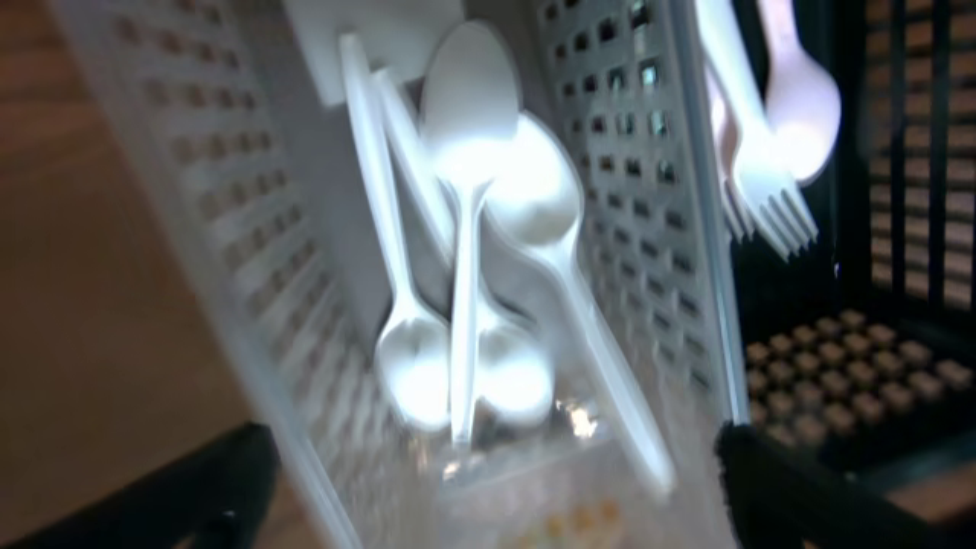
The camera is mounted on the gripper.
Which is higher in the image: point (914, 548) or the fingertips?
The fingertips are higher in the image.
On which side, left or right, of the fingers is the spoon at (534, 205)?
For the spoon at (534, 205), it's right.
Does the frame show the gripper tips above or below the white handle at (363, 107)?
The gripper tips appear below the white handle at (363, 107) in the frame.
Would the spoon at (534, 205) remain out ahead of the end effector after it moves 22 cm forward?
No
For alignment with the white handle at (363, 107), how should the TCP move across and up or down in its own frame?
Move 4.7 cm to the left and 4.7 cm up.
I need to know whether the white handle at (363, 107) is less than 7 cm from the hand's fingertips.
No
